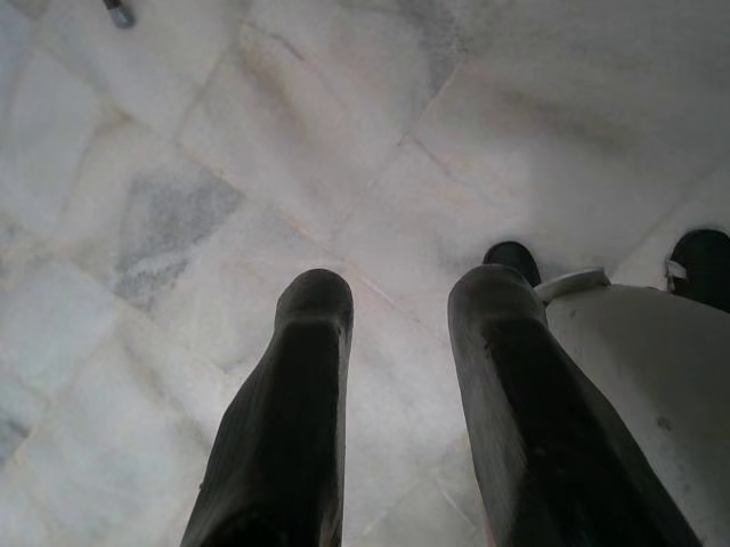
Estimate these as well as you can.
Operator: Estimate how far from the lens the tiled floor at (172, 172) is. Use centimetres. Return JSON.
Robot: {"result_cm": 65.9}
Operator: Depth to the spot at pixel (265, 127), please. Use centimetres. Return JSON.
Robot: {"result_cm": 62.7}
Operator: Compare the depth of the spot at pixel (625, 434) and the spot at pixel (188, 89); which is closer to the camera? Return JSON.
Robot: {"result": "spot at pixel (625, 434)"}
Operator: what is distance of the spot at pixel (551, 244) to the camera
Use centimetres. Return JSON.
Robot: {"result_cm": 58.4}
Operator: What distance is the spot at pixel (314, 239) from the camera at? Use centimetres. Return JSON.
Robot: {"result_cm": 63.6}
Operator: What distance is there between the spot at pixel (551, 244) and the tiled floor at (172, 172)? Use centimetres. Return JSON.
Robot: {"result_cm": 52.5}
